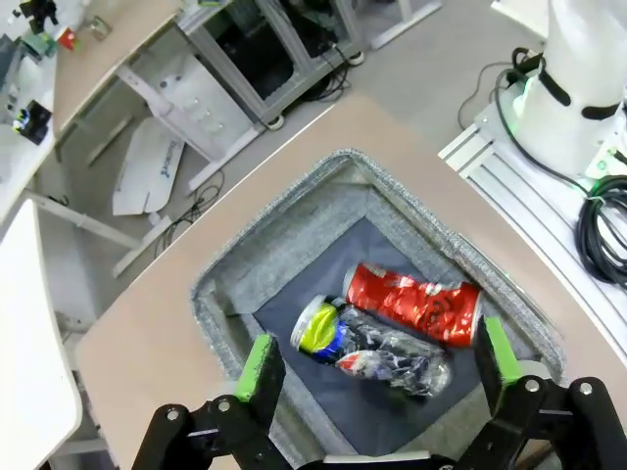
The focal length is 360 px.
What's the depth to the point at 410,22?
About 1.500 meters
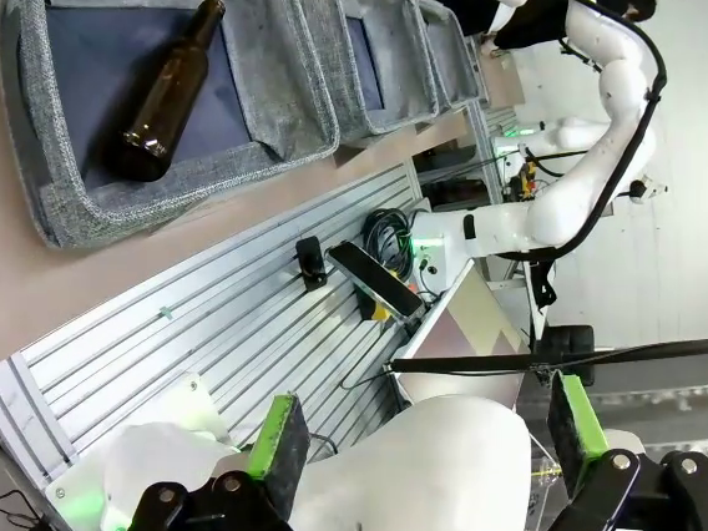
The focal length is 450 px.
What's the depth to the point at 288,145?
About 0.458 meters
